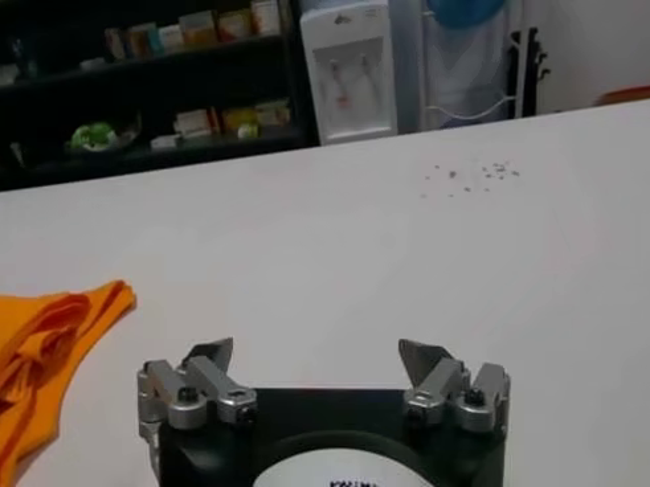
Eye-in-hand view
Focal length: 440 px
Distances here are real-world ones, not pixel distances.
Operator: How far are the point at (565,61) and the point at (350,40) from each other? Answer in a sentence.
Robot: I get 93 cm.
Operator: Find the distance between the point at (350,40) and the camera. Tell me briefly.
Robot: About 148 cm.
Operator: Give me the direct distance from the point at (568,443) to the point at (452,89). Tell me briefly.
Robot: roughly 184 cm
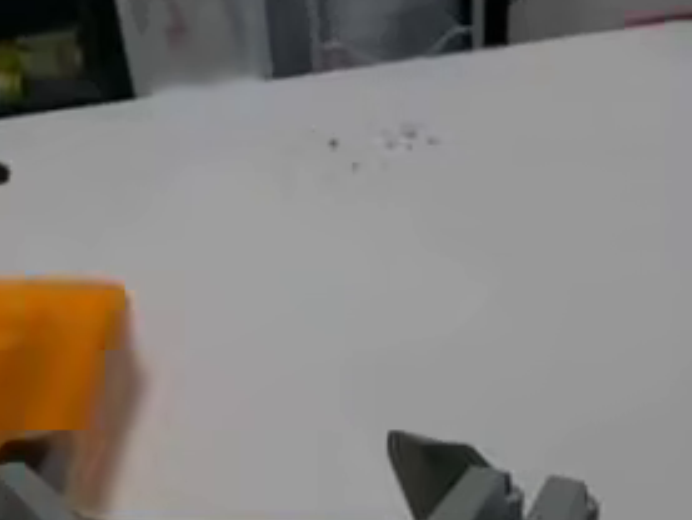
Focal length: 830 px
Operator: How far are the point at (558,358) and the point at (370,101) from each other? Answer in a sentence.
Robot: I get 34 cm.
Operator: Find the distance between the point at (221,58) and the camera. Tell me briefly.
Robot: About 170 cm.
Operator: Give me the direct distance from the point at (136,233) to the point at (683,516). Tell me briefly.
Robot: roughly 34 cm
